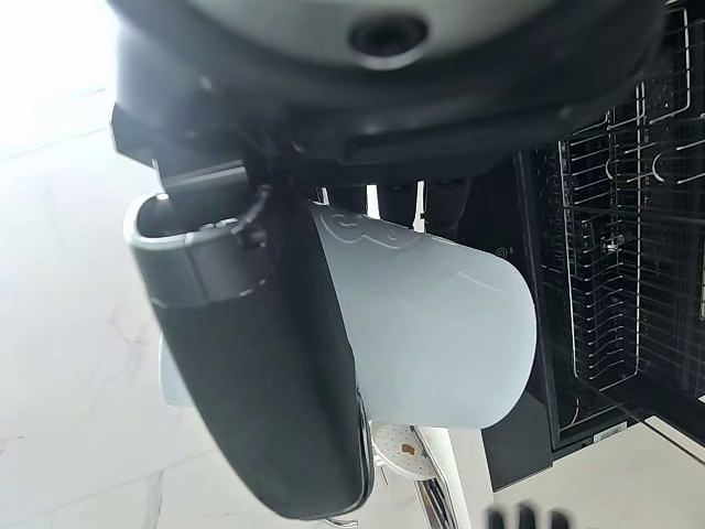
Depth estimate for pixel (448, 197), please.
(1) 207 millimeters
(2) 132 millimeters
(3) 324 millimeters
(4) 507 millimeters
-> (2) 132 millimeters
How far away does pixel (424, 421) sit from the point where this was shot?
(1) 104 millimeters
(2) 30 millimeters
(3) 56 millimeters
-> (1) 104 millimeters
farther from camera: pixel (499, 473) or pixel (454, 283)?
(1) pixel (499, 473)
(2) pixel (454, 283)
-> (1) pixel (499, 473)
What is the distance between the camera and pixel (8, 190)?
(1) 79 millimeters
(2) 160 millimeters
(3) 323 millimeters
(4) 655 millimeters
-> (4) 655 millimeters
